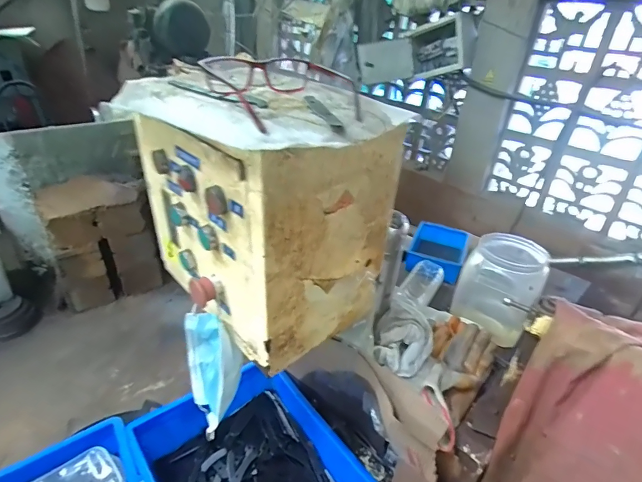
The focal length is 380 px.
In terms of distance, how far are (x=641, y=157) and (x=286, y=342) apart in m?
2.222

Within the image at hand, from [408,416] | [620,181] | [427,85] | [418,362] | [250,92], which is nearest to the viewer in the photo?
[250,92]

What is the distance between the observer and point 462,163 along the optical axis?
2.572 m

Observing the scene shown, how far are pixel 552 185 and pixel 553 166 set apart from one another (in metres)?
0.112

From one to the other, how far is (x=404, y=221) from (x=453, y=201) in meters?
2.265

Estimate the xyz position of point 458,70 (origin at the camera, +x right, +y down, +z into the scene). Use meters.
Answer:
(0.852, -1.056, 2.367)

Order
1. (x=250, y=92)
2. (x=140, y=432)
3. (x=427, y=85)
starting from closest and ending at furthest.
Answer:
(x=250, y=92)
(x=140, y=432)
(x=427, y=85)

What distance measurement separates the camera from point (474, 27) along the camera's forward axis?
220.1cm

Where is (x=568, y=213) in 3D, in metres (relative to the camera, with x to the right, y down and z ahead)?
(1.405, -0.156, 2.159)

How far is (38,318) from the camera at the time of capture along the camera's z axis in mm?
1798

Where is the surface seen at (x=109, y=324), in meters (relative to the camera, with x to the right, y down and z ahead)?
(-0.987, 0.391, 1.780)

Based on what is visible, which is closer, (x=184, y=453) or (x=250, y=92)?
(x=250, y=92)

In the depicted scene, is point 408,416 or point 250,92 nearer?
point 250,92

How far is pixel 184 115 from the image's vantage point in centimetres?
36.9

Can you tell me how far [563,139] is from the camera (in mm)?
2085

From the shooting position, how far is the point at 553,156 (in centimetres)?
215.5

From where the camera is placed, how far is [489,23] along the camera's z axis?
2150 mm

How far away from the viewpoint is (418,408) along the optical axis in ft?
1.725

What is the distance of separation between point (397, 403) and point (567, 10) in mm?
2235

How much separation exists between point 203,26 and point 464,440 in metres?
2.433

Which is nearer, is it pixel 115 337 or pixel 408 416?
pixel 408 416

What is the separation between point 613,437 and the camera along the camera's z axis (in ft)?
1.348

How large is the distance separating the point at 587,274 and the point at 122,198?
2423 mm
